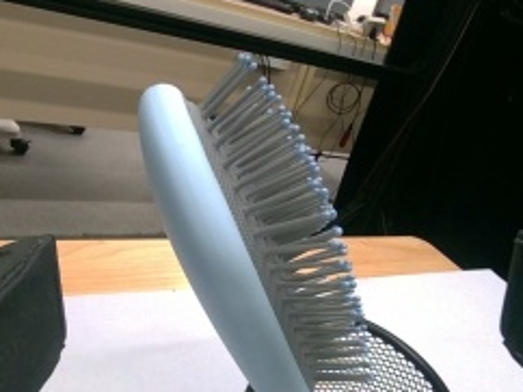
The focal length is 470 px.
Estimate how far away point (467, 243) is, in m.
1.43
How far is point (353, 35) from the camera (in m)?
1.53
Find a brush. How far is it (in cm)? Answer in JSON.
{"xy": [240, 196], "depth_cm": 10.6}
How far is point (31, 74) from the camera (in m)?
1.22
